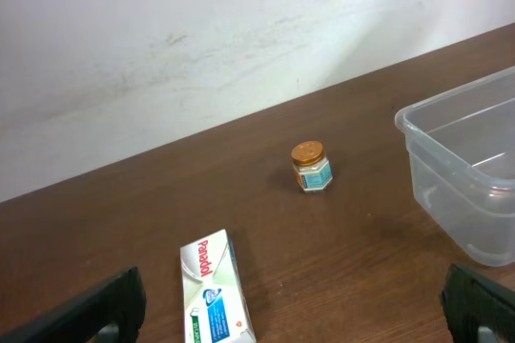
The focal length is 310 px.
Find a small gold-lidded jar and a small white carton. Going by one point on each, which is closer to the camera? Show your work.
Small gold-lidded jar: pixel (311, 163), depth ≈ 36.1 cm
Small white carton: pixel (216, 314), depth ≈ 24.8 cm
Depths: 24.8 < 36.1
Closer to the camera: small white carton
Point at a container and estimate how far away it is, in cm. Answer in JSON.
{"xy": [504, 133], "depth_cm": 32.8}
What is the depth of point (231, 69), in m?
0.57
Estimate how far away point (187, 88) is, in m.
0.57
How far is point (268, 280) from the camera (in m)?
0.29
